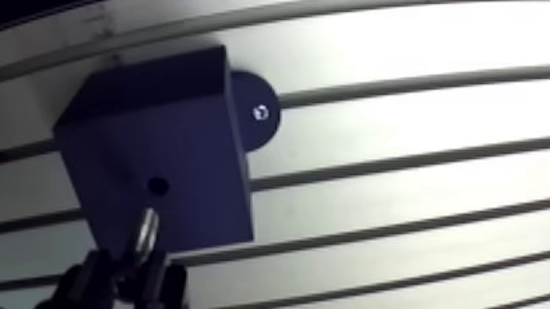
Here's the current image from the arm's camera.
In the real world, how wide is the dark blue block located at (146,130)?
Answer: Roughly 7.5 centimetres.
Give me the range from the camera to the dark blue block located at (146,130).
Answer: Roughly 20.7 centimetres.
